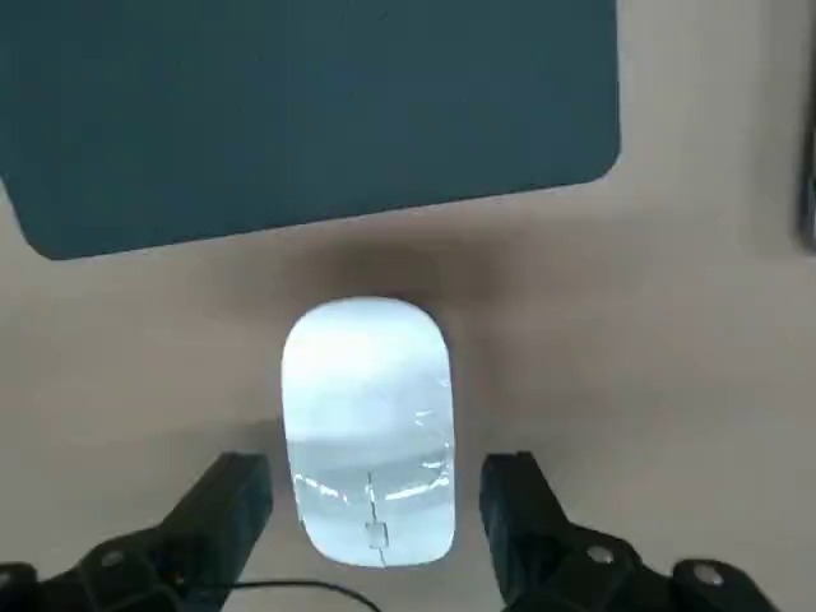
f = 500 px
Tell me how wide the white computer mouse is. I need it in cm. approx. 5.5 cm
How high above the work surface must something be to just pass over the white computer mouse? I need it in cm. approx. 2.7 cm
